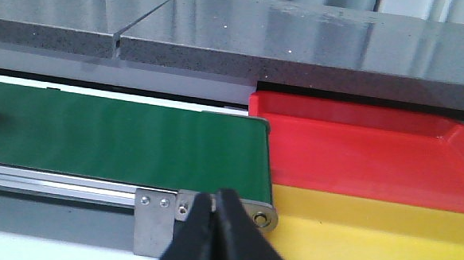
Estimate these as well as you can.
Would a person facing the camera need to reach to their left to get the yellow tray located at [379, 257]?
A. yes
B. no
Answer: A
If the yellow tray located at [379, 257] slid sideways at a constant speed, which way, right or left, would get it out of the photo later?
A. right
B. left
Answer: B
